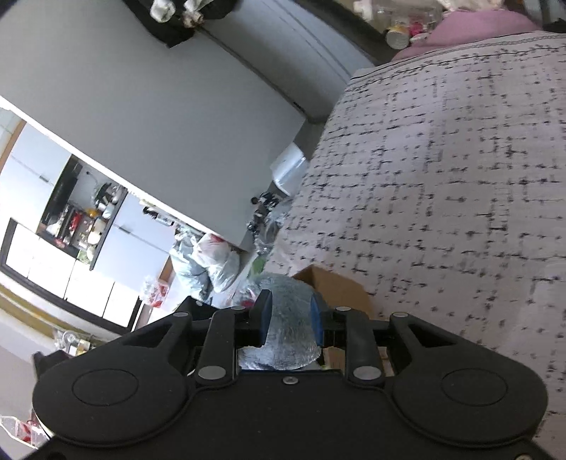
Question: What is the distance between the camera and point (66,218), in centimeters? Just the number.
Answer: 194.8

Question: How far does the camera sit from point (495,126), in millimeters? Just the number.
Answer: 239

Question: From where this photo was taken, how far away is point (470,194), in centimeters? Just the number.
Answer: 24.6

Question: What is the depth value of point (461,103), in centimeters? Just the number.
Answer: 28.9

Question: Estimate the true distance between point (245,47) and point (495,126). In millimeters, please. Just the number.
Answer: 1375

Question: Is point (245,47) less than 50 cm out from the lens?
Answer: No.

